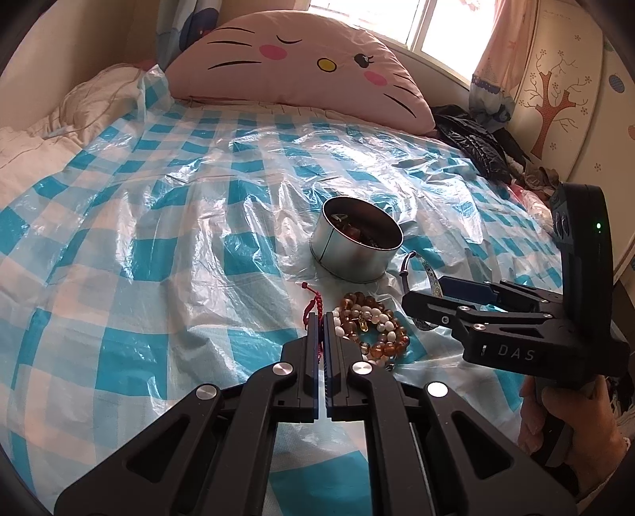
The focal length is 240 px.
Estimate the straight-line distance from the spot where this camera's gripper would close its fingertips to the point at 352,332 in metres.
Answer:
0.081

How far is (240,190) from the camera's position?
302 mm

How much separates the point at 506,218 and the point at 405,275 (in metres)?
0.527

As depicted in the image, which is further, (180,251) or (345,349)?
(180,251)

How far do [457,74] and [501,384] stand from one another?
5.145ft

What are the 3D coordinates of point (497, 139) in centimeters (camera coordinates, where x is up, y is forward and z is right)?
(72.5, 104.4, 109.7)

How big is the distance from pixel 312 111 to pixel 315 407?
0.880m

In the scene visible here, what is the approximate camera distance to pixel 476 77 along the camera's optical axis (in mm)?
853

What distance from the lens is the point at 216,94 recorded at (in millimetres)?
645

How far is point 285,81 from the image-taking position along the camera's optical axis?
67.8cm

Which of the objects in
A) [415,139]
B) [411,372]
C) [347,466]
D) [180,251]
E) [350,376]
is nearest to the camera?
[350,376]

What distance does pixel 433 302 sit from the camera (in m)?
0.146

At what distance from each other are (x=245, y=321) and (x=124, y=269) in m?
0.129

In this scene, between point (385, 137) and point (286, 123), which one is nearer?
point (286, 123)

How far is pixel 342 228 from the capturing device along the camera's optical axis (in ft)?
0.985

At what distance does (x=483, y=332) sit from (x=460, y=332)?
0.025 metres

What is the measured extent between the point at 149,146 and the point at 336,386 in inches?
20.87

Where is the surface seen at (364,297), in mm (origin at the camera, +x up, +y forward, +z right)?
(-38, 234, 48)

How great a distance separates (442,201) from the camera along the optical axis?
18.20 inches

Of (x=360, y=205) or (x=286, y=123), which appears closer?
(x=360, y=205)

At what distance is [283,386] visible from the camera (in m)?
0.072

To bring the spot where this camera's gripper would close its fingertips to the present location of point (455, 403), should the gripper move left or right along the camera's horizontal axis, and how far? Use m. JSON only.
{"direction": "right", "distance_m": 0.043}

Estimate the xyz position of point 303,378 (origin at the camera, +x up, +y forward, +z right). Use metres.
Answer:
(-0.041, 0.077, -0.004)

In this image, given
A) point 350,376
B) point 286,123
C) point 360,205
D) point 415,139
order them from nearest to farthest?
point 350,376, point 360,205, point 286,123, point 415,139

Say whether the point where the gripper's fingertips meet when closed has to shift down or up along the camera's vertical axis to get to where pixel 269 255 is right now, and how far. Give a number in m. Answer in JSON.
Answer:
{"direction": "up", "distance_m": 0.038}

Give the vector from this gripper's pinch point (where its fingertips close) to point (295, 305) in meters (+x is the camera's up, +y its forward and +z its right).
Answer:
(-0.005, 0.079, -0.018)

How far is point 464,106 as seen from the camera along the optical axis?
3.464 feet
